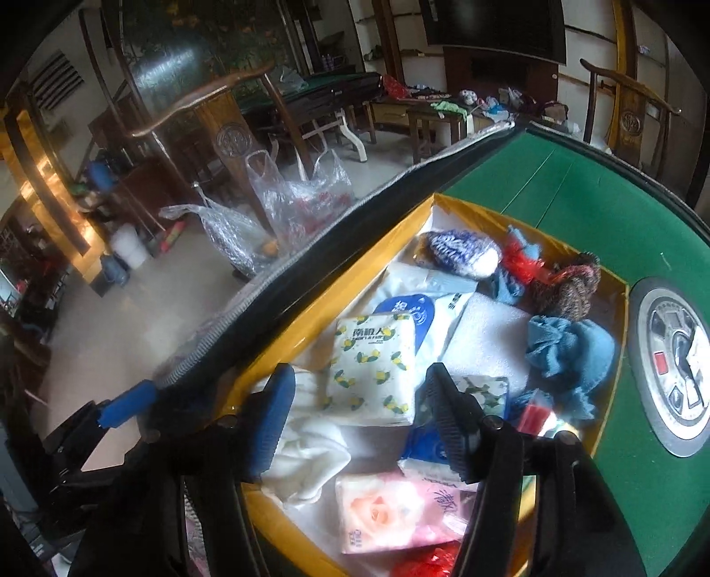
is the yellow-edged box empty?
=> No, it holds several items
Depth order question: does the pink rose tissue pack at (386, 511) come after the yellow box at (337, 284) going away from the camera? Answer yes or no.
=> no
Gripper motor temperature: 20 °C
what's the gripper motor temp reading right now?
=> The gripper motor temperature reads 20 °C.
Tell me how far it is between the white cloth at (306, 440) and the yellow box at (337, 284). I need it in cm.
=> roughly 12.2 cm
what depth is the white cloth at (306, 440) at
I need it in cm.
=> roughly 15.2 cm
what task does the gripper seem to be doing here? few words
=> Picking items from a box
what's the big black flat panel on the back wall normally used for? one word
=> Viewing
